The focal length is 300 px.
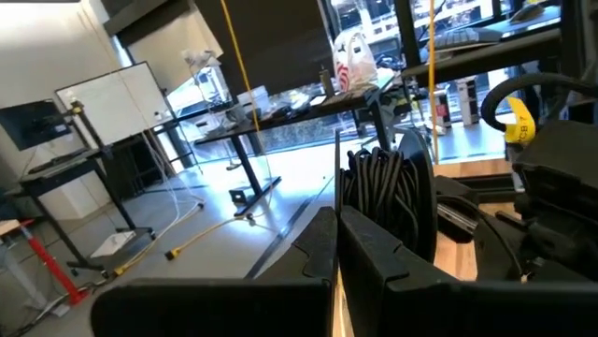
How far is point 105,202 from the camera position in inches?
152.39

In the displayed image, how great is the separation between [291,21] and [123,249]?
2802 millimetres

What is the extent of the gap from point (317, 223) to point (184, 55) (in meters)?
4.167

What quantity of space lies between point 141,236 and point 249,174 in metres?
1.180

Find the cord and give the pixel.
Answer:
(381, 192)

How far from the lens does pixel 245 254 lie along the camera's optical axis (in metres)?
2.231

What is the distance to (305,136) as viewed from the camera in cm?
377.7

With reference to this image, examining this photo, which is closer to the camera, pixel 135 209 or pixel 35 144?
pixel 35 144

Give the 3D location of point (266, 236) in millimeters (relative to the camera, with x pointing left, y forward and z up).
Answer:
(274, 2382, -512)

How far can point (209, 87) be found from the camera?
147.06 inches

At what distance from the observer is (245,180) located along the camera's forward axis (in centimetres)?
364.7

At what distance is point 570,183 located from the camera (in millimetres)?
159

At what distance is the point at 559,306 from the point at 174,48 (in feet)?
14.233

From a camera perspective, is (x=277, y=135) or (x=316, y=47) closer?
(x=316, y=47)

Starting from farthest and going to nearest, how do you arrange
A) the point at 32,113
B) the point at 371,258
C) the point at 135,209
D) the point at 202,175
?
the point at 202,175 → the point at 135,209 → the point at 32,113 → the point at 371,258

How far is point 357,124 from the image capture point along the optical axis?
132.68 inches

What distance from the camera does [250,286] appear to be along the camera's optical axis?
3.5 centimetres

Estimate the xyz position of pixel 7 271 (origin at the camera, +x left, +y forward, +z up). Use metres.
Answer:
(2.278, 2.324, -0.772)
